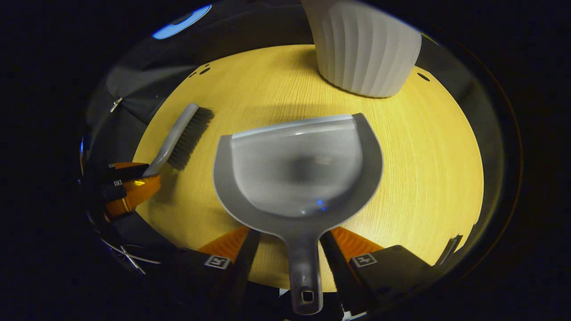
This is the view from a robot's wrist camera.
Find the distance between the surface at (382, 138) and the camera. Use m. Digits only.
Answer: 0.184
What depth does the camera see the surface at (339, 99) at (m)? Digits only.
Answer: 0.227
What's the depth of the surface at (349, 111) in this frame (m)? Digits only.
Answer: 0.214
how far away is the surface at (268, 225) from the camera in this shot
Use m. Digits only.
Answer: 0.133
Looking at this photo, what's the depth of the surface at (211, 80) (m)? Digits only.
Answer: 0.363
